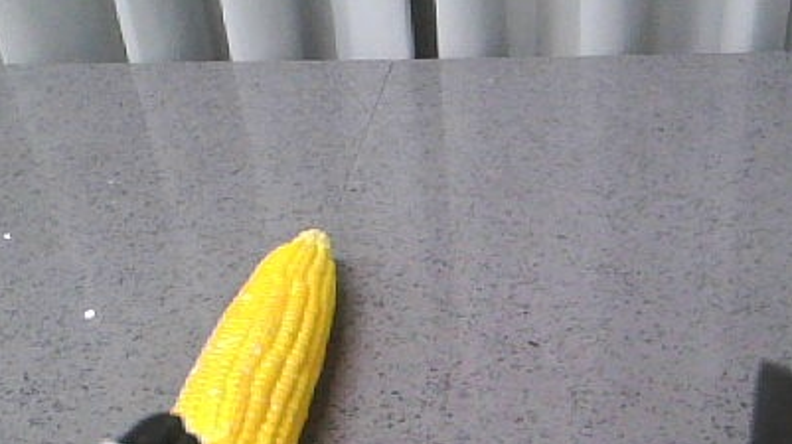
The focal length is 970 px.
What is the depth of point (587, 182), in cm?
59.5
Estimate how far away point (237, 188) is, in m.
0.612
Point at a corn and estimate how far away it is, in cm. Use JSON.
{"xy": [243, 399], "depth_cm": 37.2}
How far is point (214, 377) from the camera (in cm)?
38.1
